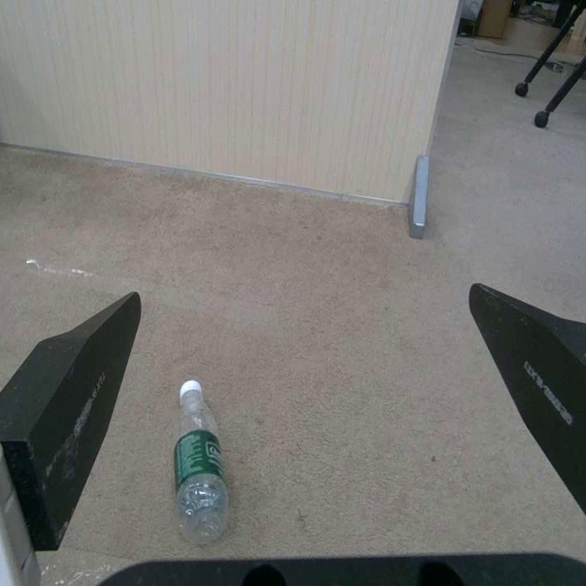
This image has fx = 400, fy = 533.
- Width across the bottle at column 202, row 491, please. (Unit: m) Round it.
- The physical width of the bottle at column 202, row 491 comes out to 0.06 m.
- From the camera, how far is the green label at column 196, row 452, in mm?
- The green label at column 196, row 452 sits 475 mm from the camera.
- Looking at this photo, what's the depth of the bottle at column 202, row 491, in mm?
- Measured from the camera, the bottle at column 202, row 491 is 449 mm away.
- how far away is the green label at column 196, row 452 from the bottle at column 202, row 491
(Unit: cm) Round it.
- In the real scene, the bottle at column 202, row 491 and the green label at column 196, row 452 are separated by 4 cm, point to point.
